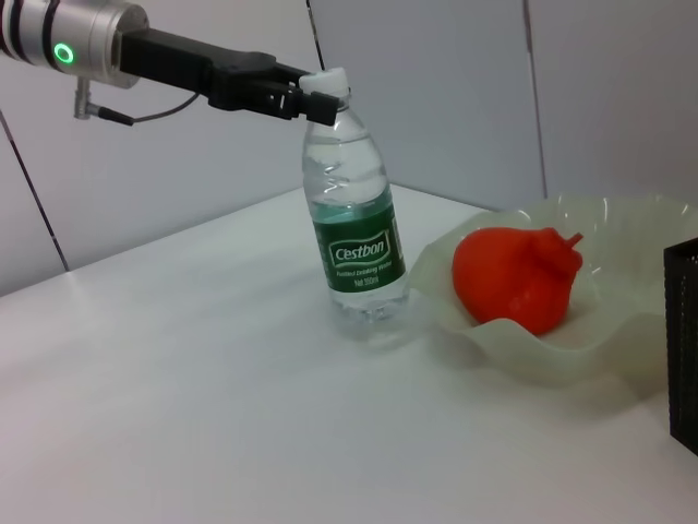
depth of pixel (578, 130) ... 55.6 cm
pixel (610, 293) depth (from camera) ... 49.4 cm
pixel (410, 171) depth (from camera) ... 81.8 cm
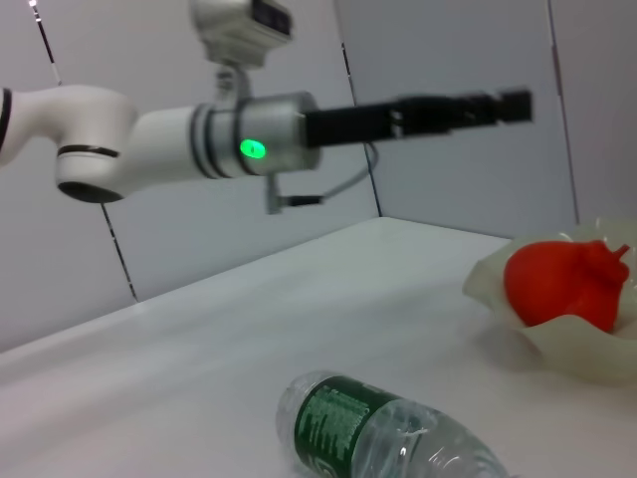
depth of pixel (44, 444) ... 50.5 cm
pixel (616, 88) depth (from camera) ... 52.9 cm
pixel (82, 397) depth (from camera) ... 57.8 cm
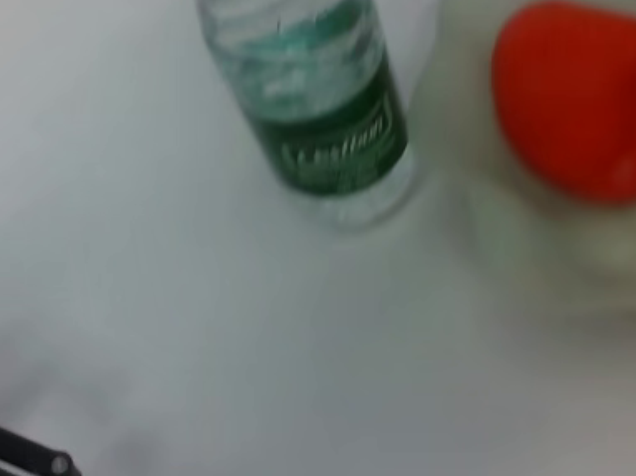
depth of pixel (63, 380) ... 40.9 cm
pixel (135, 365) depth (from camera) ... 40.5 cm
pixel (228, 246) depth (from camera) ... 42.3 cm
